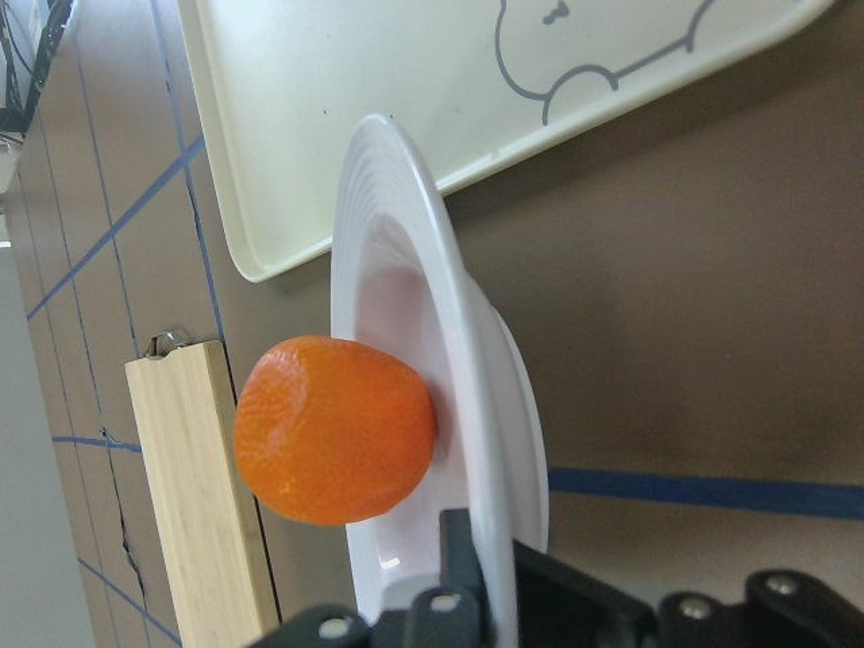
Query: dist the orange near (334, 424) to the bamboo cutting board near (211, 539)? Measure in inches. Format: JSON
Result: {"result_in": 17}
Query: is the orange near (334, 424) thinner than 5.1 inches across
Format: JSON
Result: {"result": true}
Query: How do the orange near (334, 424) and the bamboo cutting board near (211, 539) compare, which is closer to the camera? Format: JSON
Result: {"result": "orange"}
